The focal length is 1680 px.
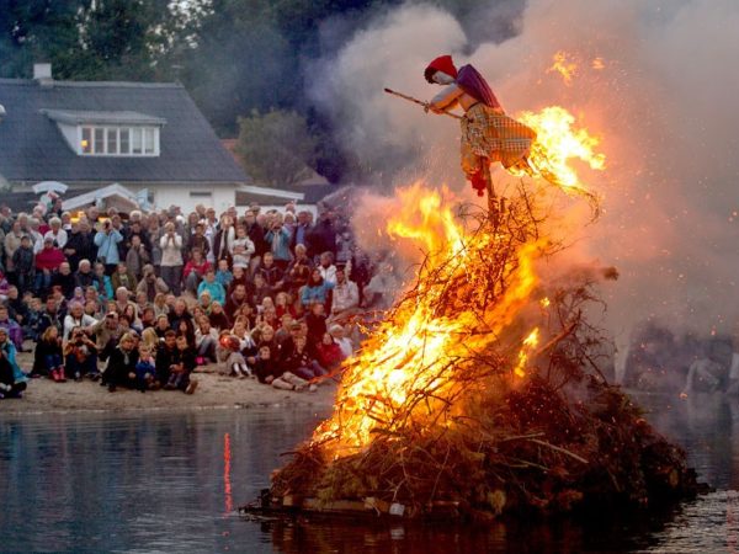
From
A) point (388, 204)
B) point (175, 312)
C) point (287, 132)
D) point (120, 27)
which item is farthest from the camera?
point (120, 27)

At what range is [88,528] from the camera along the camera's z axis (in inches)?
530

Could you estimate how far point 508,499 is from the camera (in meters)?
13.8

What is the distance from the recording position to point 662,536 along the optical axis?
1280 cm

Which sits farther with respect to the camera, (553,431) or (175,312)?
(175,312)

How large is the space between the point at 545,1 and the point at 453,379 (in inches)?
301

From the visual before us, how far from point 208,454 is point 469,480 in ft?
19.6

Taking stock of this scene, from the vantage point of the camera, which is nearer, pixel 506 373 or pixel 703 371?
pixel 506 373

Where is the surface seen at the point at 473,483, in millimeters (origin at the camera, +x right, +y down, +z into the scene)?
(843, 1672, 13666)

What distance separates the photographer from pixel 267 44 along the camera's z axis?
53595 mm

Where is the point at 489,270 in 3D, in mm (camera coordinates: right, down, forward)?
(1041, -59, 14613)

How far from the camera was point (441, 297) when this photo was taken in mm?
14656

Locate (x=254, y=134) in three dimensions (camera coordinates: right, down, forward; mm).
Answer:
(-4323, -5340, 63209)

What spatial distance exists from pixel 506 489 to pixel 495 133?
10.4 feet

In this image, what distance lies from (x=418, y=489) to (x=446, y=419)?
0.67m

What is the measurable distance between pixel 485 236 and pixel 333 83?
51.8 ft

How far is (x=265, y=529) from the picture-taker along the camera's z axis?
43.6 feet

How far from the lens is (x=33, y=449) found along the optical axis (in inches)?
772

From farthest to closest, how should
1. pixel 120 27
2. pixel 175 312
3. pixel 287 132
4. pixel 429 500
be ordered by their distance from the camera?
pixel 120 27
pixel 287 132
pixel 175 312
pixel 429 500

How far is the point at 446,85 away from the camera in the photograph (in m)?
15.0

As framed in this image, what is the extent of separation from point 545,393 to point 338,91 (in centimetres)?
1538

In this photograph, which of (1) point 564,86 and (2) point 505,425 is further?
(1) point 564,86

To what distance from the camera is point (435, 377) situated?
1408 cm
